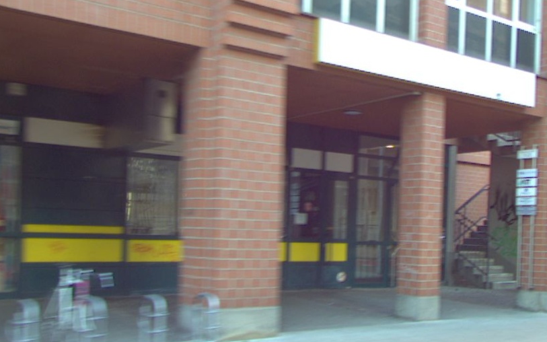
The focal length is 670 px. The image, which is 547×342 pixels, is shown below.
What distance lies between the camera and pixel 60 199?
11.5 metres

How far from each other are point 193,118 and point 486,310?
264 inches

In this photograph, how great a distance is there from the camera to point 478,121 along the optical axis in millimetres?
14262

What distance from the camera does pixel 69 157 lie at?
11.7 meters

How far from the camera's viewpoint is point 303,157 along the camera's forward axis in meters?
14.6

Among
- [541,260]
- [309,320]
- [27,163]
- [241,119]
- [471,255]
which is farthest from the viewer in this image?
[471,255]

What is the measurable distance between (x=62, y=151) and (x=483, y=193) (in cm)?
1483

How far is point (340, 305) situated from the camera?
12.0m

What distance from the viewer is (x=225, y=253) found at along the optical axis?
335 inches

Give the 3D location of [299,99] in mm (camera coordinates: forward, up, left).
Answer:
(12321, 1236, -470)

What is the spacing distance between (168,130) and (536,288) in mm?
7640

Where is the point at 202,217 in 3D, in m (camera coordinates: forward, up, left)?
(8.59, -0.58, 0.93)

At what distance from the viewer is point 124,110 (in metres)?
11.4

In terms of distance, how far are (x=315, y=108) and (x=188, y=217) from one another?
5.07 metres

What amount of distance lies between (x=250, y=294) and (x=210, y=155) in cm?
183

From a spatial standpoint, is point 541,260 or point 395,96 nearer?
point 395,96

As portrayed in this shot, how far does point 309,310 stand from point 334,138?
16.8ft

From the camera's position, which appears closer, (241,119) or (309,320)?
(241,119)

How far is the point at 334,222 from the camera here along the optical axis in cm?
1845

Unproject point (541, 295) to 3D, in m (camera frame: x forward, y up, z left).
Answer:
(12.84, -2.30, -5.14)

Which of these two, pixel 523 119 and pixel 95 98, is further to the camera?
pixel 523 119

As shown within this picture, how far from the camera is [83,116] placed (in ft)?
38.8

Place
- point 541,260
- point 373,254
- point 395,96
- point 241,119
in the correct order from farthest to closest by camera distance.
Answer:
point 373,254 > point 541,260 > point 395,96 > point 241,119
